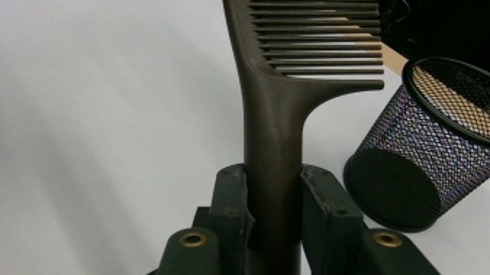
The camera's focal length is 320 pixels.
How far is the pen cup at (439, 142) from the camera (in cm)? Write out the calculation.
Real span ≈ 8.1 cm
Edges: (401, 86), (472, 190)
Apparent span = √((472 - 401)² + (190 - 86)²) = 126 px
Depth = focal length · real span / apparent span = 320 · 8.1 / 126 = 20.6 cm
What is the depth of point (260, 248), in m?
0.084
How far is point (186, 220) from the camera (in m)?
0.209
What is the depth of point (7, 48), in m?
0.281
